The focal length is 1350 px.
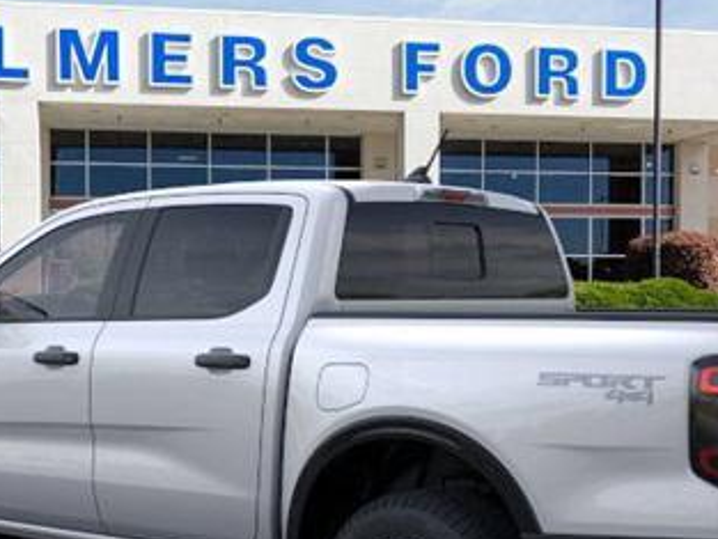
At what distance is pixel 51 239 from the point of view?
5938mm

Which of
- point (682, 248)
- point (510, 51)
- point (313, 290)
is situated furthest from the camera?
point (510, 51)

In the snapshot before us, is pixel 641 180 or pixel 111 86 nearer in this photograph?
pixel 111 86

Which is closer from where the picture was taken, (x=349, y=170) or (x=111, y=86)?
(x=111, y=86)

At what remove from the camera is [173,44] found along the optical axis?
30387 millimetres

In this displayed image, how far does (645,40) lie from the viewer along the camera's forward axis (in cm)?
3295

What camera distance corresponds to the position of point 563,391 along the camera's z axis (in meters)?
4.09

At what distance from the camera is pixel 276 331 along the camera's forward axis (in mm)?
4888

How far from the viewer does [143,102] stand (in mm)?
30552

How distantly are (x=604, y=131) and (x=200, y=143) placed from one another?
10.6 m

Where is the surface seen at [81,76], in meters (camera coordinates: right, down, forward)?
(-6.13, -4.26, 30.00)

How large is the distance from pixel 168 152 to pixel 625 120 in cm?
1169

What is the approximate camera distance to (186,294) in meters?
5.30

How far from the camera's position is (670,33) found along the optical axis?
33440mm

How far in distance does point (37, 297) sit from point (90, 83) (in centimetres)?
2499

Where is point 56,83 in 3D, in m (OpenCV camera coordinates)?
(-6.72, -4.12, 30.12)

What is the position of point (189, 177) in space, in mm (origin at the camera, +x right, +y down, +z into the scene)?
(-4402, -2379, 35097)

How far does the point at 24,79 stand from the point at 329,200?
26144 millimetres

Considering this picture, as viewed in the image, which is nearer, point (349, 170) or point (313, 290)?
point (313, 290)

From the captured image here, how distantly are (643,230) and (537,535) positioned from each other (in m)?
34.2

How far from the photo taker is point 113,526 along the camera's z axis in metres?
5.34

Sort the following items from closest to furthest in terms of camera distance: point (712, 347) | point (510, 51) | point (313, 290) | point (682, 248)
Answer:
point (712, 347)
point (313, 290)
point (682, 248)
point (510, 51)

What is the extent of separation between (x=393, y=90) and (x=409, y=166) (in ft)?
5.99
